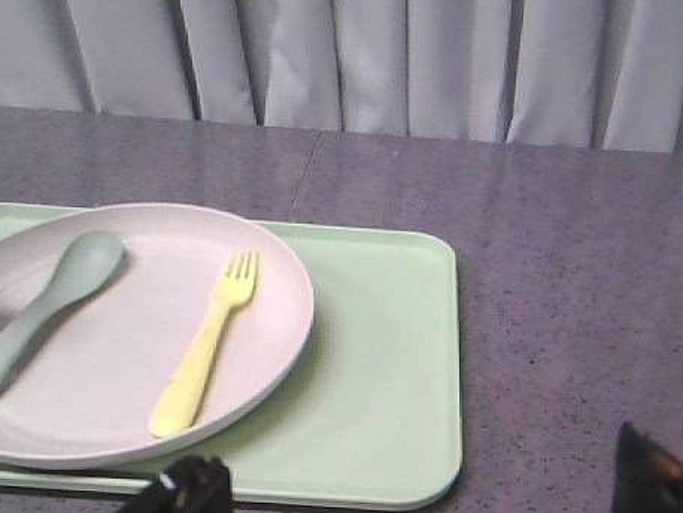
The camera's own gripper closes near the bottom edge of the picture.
Comparing the plate at 73,412 with the green tray at 358,430, the fingertips are nearer to the green tray.
The TCP must translate sideways to align with the fork at 176,407, by 0.127 metres to the left.
Counting only the direction the gripper points, the fork at 176,407 is ahead of the jaw tips by 0.254 metres.
